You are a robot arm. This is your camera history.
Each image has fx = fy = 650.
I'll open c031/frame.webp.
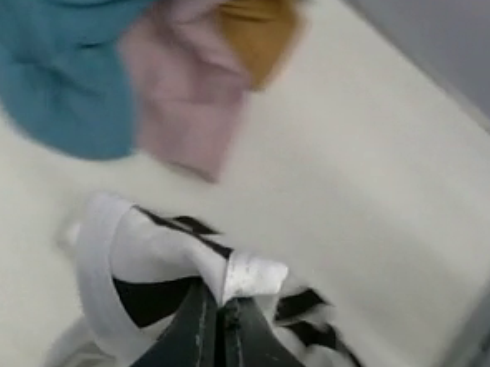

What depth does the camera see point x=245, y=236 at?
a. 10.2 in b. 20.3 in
b. 20.3 in

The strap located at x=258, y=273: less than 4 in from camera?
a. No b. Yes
a. No

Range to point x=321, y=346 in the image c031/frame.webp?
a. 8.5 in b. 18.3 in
b. 18.3 in

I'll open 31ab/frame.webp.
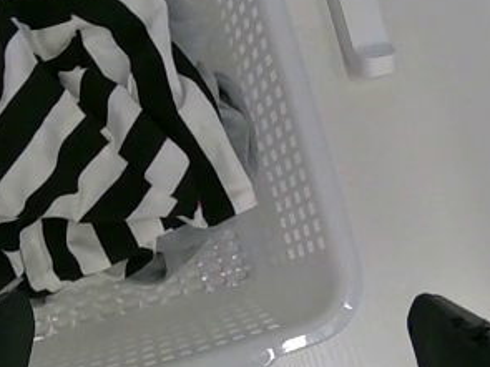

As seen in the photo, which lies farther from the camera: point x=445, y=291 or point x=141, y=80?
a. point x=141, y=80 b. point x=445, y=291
b. point x=445, y=291

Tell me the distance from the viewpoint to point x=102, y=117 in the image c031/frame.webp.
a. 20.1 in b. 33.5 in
a. 20.1 in

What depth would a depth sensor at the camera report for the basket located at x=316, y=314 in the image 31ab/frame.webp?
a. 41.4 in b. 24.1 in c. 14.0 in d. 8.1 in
c. 14.0 in

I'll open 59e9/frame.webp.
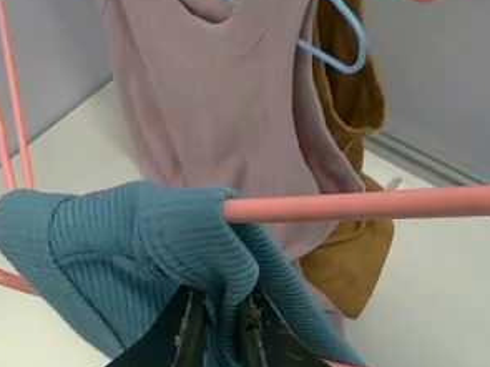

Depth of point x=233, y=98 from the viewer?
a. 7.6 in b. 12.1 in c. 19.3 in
c. 19.3 in

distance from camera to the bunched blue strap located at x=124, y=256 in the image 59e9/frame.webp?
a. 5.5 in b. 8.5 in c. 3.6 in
a. 5.5 in

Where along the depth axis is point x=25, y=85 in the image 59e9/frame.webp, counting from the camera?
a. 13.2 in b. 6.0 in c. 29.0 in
c. 29.0 in

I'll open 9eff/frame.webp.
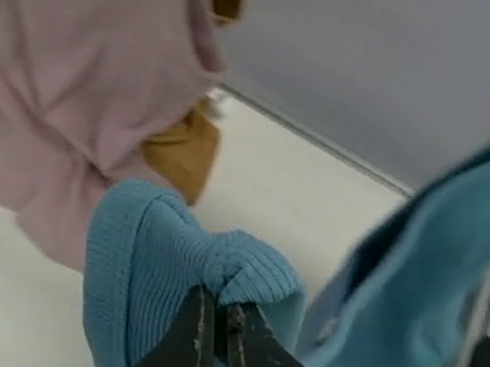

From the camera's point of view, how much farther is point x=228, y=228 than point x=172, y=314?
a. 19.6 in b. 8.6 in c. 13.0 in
a. 19.6 in

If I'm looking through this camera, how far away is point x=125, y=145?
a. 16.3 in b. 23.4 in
b. 23.4 in

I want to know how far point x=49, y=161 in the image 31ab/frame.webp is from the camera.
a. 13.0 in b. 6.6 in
a. 13.0 in

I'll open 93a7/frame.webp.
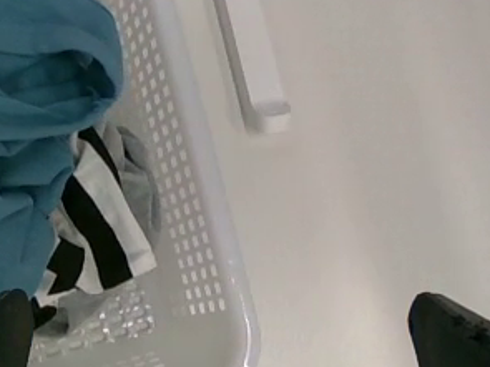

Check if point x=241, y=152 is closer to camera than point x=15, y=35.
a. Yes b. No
b. No

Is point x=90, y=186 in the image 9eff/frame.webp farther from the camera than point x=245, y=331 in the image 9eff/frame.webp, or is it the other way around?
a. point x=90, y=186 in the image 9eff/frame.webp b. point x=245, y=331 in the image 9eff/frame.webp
a. point x=90, y=186 in the image 9eff/frame.webp

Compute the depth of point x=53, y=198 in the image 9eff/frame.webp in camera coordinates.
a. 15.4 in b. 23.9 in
b. 23.9 in

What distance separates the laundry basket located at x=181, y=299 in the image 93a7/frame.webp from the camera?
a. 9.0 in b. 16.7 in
b. 16.7 in

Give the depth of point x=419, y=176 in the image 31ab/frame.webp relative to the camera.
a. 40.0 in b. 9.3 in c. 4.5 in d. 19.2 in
d. 19.2 in

